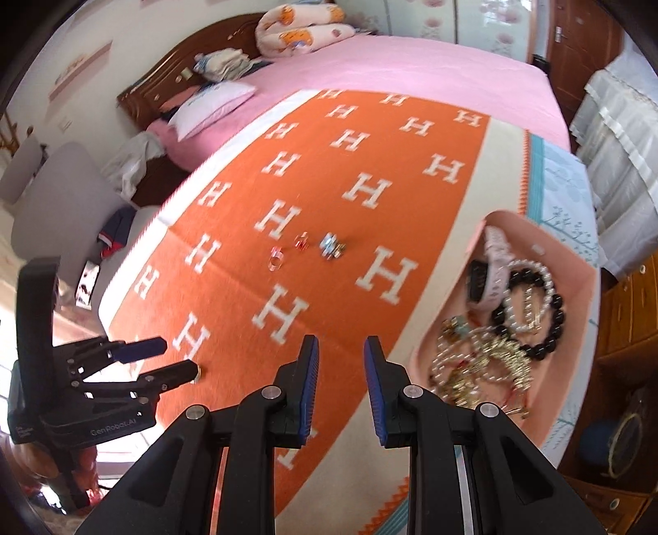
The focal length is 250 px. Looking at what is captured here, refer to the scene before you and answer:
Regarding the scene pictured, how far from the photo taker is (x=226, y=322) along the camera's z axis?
0.936 ft

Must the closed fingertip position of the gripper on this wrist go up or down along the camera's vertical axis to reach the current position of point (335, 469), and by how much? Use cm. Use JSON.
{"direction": "down", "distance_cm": 14.2}

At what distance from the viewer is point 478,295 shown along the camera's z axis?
0.230m

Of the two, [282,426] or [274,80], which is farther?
[274,80]

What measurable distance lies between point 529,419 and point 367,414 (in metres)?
0.167

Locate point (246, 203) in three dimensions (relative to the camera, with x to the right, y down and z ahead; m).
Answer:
(-0.152, -0.129, 0.375)

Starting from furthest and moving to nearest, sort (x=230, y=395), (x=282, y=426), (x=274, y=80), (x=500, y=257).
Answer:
1. (x=274, y=80)
2. (x=230, y=395)
3. (x=500, y=257)
4. (x=282, y=426)

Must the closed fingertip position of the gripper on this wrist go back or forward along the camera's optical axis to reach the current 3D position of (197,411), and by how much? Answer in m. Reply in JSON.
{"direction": "back", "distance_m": 0.065}

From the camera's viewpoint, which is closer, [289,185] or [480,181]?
[480,181]

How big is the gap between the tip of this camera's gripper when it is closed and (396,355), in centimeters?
12.4

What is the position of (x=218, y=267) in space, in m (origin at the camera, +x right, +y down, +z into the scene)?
(-0.171, -0.022, 0.325)

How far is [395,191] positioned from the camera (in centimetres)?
32.7

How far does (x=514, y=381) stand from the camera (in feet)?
0.602

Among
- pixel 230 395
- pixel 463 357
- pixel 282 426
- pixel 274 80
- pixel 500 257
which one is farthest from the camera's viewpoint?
pixel 274 80

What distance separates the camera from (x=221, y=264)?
0.326 meters

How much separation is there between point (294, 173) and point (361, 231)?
0.175 metres

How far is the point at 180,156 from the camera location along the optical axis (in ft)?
3.644

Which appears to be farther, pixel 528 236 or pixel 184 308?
pixel 184 308

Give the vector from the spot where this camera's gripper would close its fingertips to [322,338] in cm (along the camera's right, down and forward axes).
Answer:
(-1.9, 2.0, 12.8)

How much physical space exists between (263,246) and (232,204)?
0.413 feet

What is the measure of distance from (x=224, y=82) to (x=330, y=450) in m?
1.576

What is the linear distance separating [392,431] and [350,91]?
0.703m

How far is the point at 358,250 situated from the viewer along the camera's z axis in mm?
295

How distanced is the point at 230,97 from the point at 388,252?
1.240 metres

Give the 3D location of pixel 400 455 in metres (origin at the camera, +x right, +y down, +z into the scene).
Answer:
(0.057, 0.161, 0.192)

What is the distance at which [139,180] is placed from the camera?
1104mm

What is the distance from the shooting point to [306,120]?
470 mm
